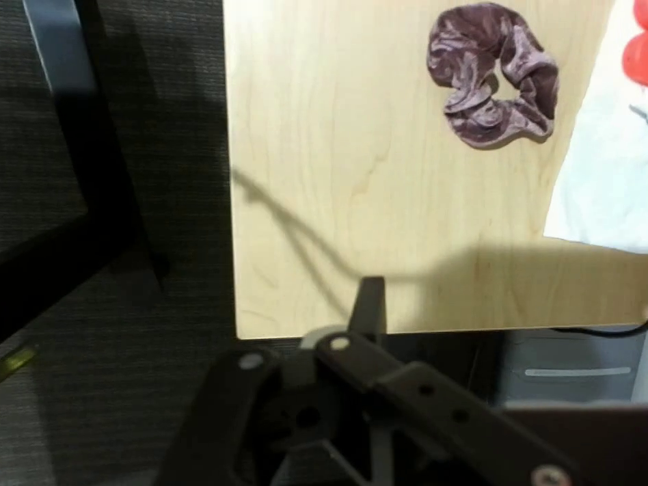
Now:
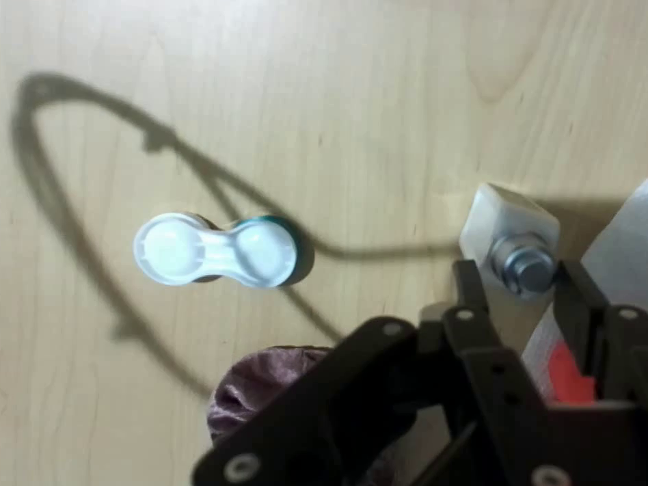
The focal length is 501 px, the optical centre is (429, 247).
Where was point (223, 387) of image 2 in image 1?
[443, 23]
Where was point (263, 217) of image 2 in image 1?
out of view
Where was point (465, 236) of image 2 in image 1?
out of view
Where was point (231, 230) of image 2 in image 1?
out of view
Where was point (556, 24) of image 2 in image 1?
out of view
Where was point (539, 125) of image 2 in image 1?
out of view
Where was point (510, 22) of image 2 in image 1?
out of view
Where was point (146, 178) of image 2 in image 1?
out of view
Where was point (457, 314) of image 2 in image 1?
on the gripper
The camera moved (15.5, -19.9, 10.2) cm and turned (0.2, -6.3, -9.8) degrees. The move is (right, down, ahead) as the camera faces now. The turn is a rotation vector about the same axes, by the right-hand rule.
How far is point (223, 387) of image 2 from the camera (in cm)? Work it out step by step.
In image 1: (443, 23)
Lens distortion: small
Without the rotation = (443, 23) rotated by (-0.2, 6.3, 9.8) degrees = (537, 33)
Parallax in y = 33 - 387 = -354 px
Pixels from centre = 33 - 247 = -214 px
Depth = (focal length * move down - pixels from centre * move ahead) / parallax = (501 * (-19.9) - (-214) * 10.2) / (-354) = (-9969.9 - (-2182.8)) / (-354) = -7787.1 / (-354) = 22.0 cm
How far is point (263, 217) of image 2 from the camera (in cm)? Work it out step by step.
In image 1: out of view, so can't triangulate
Depth: about 21.5 cm
